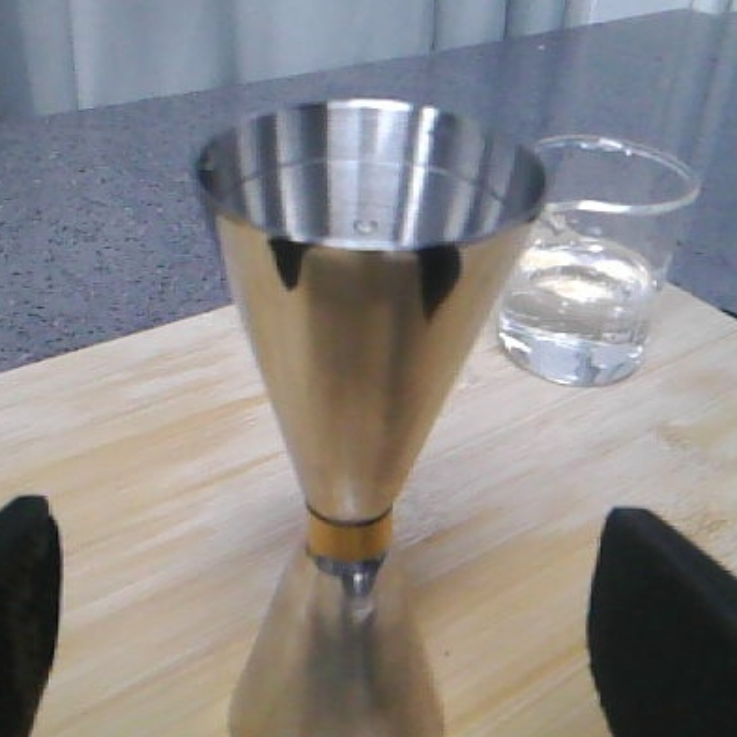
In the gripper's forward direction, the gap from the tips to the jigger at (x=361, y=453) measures 0.7 in.
